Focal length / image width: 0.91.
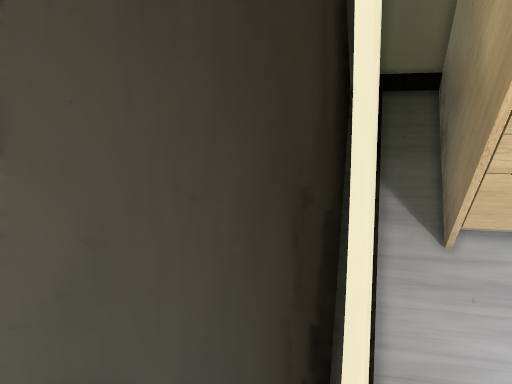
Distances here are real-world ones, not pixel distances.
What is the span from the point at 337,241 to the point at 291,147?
815mm

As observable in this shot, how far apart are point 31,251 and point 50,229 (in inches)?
0.41

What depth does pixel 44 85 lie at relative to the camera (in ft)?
0.478

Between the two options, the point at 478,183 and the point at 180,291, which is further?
the point at 478,183

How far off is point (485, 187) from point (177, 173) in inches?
37.40

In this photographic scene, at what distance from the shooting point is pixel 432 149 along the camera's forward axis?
1514 mm

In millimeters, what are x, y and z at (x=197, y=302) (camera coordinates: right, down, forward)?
(-35, 66, 280)

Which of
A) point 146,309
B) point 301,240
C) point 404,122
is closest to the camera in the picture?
point 146,309

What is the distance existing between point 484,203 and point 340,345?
53.7 centimetres

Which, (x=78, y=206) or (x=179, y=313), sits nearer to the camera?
(x=78, y=206)

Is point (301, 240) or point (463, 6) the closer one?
point (301, 240)

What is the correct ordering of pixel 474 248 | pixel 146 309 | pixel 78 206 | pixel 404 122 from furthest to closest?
pixel 404 122, pixel 474 248, pixel 146 309, pixel 78 206

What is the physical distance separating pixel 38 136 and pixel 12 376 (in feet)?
0.235

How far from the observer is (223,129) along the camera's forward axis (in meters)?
0.316

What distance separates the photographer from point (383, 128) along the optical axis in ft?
5.215

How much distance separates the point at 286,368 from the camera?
0.588m

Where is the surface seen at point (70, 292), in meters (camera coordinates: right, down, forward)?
(-0.064, 0.035, 0.162)

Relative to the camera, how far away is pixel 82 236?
16.7 centimetres

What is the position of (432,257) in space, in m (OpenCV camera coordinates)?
(0.511, 0.189, 1.352)

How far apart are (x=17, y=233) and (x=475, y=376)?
51.51 inches

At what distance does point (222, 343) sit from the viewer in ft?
1.082

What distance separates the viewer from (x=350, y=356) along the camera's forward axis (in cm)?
2.6

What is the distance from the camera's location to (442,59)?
4.929ft
